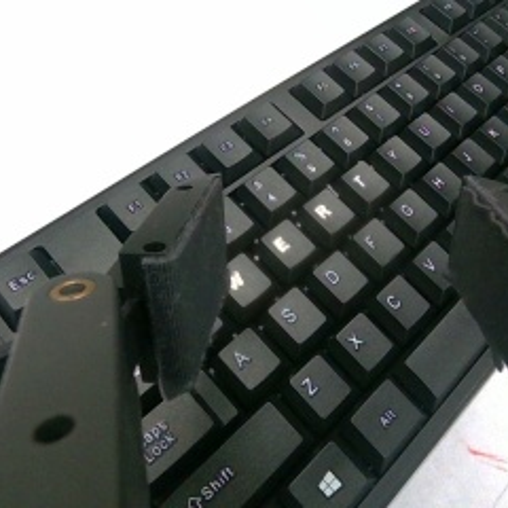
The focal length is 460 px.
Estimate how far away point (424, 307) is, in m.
0.14
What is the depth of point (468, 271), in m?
0.10
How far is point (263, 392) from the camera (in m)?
0.13
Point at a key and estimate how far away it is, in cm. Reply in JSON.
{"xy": [388, 418], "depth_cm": 12.9}
